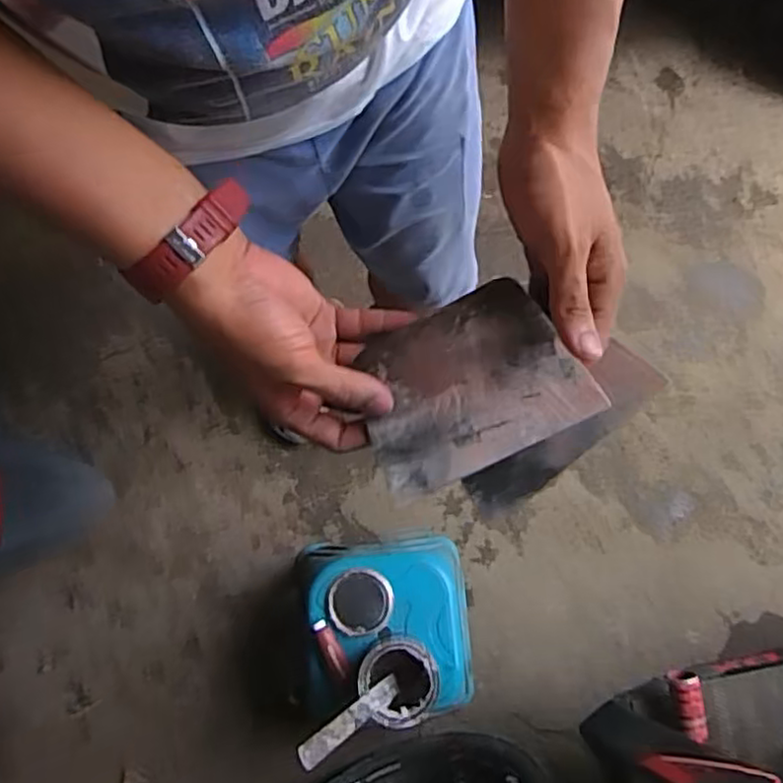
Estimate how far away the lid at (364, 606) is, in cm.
101.0
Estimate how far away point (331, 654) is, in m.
0.972
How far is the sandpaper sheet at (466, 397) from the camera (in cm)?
41.3
